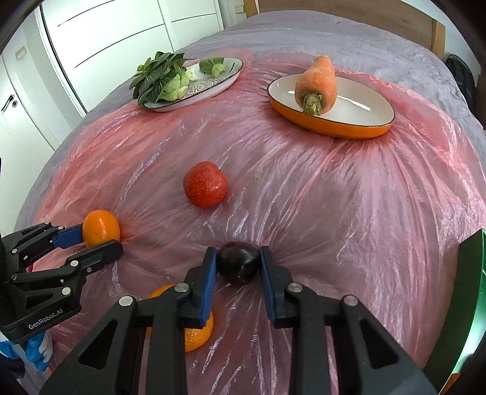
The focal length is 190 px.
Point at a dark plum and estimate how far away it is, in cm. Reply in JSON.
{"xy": [239, 262], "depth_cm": 10.3}
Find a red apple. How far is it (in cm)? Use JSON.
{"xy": [206, 183], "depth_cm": 12.8}
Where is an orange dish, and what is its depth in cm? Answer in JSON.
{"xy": [349, 127], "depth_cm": 14.3}
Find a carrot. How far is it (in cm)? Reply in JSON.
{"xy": [317, 81], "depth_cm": 15.3}
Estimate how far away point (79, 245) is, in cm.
13.8
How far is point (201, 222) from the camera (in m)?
0.133
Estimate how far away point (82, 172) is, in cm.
19.2
